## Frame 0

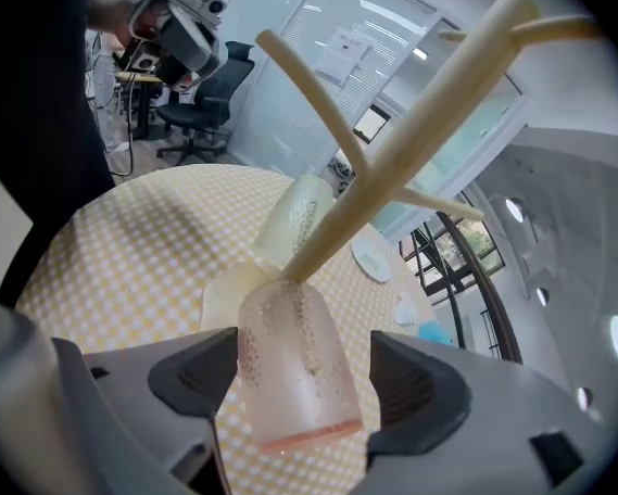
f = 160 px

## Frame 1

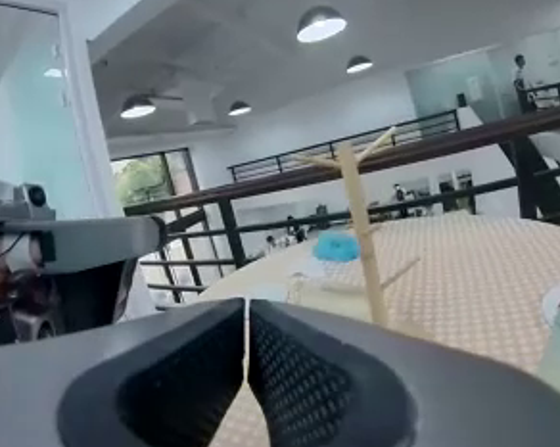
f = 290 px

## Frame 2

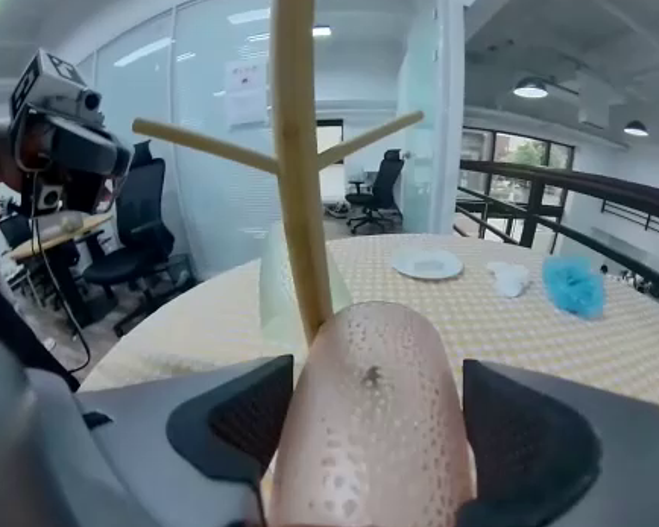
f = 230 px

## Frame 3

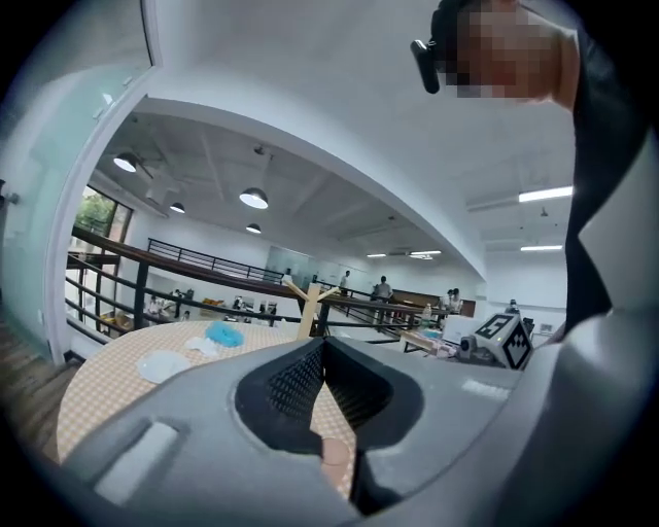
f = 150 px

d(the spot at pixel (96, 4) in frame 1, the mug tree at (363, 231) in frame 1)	85.9in
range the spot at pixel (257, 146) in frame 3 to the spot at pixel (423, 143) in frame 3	111.7in
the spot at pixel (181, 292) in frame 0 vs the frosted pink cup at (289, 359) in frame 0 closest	the frosted pink cup at (289, 359) in frame 0
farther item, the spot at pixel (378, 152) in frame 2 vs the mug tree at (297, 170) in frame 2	the spot at pixel (378, 152) in frame 2
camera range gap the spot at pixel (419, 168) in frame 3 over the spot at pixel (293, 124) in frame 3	36.4in
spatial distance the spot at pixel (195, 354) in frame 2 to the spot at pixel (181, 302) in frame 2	6.2in
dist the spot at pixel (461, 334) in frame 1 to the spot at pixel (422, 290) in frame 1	6.0in
